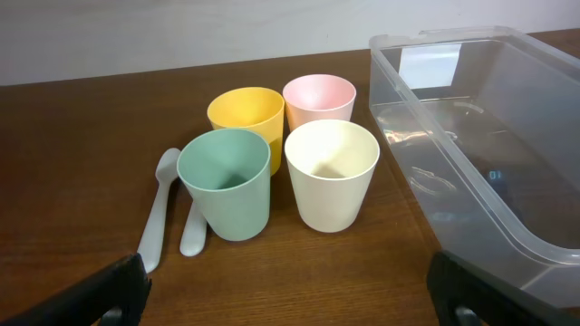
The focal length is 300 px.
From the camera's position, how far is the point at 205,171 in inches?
10.58

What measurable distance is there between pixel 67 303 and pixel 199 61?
1.913ft

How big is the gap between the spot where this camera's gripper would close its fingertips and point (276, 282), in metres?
0.162

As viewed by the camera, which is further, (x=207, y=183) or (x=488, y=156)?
(x=488, y=156)

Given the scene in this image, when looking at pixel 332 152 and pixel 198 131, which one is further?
pixel 198 131

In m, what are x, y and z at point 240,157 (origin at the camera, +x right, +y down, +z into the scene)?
(-0.048, -0.006, 0.282)

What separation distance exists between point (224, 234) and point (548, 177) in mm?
342

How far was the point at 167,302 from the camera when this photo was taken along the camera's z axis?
0.773 ft

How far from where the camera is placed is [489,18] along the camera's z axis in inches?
23.09

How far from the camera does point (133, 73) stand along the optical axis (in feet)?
1.889

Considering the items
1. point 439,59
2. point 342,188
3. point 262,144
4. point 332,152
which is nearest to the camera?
point 342,188

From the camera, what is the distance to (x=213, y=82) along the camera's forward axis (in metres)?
0.525

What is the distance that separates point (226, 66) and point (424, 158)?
1.431ft

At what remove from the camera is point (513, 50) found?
35.8 cm

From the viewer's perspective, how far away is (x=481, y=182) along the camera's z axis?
19.0 cm

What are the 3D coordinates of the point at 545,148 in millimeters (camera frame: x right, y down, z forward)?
(289, -18, 331)

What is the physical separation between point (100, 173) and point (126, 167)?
3.1 centimetres

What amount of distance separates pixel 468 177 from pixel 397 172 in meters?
0.135

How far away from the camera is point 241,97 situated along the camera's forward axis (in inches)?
12.59

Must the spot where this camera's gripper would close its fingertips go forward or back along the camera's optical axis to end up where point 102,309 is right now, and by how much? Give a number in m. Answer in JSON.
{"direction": "back", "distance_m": 0.022}

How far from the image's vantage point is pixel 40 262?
27.1 cm

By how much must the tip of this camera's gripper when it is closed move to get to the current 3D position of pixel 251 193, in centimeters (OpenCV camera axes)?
(-2.9, -1.1, 13.0)

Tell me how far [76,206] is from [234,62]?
15.08 inches

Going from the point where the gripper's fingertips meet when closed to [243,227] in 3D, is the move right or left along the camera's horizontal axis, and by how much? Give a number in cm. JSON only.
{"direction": "left", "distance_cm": 4.0}

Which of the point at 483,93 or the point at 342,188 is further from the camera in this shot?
the point at 483,93

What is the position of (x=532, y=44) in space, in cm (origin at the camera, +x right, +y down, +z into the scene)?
(27.9, -13.8, 33.6)

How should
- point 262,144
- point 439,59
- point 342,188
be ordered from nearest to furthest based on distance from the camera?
1. point 342,188
2. point 262,144
3. point 439,59
